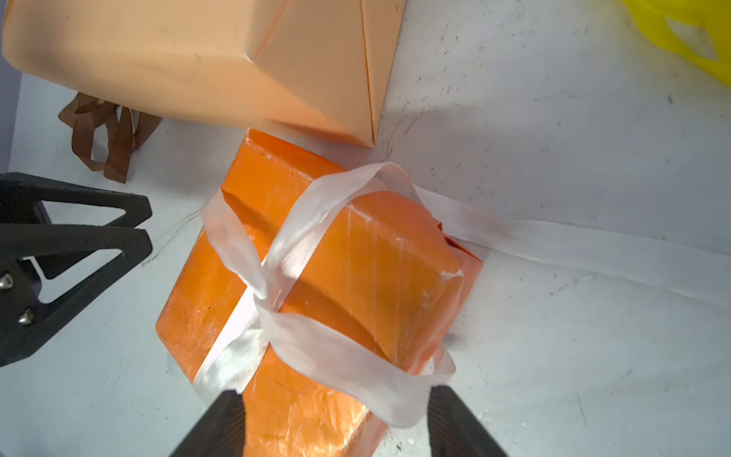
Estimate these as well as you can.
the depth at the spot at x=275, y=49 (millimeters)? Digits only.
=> 121
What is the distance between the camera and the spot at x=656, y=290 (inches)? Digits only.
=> 6.8
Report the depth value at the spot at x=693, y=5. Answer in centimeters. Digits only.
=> 17.0
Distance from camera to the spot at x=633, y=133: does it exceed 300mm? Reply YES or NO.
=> NO.
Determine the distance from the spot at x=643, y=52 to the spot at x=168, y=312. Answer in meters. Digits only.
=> 0.286
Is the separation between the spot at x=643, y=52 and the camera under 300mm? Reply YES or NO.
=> YES.
